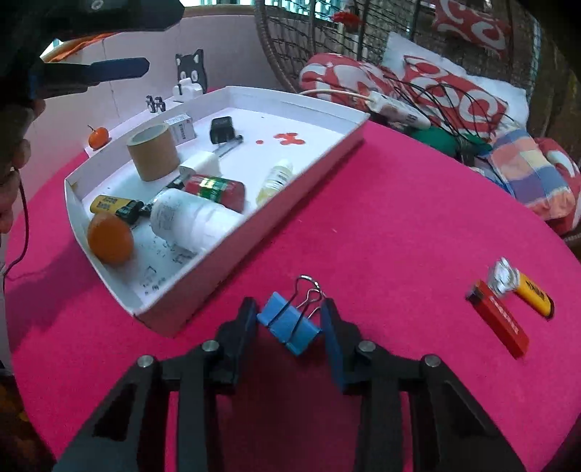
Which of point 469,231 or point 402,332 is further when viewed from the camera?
point 469,231

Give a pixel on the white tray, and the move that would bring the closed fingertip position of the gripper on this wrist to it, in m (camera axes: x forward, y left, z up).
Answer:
(218, 276), offset (-0.010, 0.040, 0.019)

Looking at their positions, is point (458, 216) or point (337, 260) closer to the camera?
point (337, 260)

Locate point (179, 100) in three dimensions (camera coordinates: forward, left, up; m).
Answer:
(0.350, 0.225, 0.298)

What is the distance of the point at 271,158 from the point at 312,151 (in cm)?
4.6

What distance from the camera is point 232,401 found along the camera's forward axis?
91 millimetres

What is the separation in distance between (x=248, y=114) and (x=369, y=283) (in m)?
0.304

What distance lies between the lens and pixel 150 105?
31.7 centimetres

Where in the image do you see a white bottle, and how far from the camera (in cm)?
(192, 219), 11.9 cm

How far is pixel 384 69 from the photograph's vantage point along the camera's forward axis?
47.0cm

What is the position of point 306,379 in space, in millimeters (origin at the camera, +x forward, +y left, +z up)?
(99, -9, -69)

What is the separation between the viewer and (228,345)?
0.080m

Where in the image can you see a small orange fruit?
(98, 137)

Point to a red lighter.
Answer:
(499,322)

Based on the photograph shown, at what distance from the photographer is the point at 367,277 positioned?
13.7 centimetres

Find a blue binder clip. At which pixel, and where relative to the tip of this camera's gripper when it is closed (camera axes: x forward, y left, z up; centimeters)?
(291, 327), offset (-2.1, 0.0, -0.6)

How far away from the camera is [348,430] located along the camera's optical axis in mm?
81

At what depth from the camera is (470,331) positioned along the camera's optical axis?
107 mm

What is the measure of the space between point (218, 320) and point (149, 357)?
5.6cm

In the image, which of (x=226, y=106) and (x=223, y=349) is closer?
(x=223, y=349)

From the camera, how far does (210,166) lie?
17.5cm

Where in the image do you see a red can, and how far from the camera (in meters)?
(214, 190), 0.143 meters

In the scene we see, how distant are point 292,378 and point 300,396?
0.011m
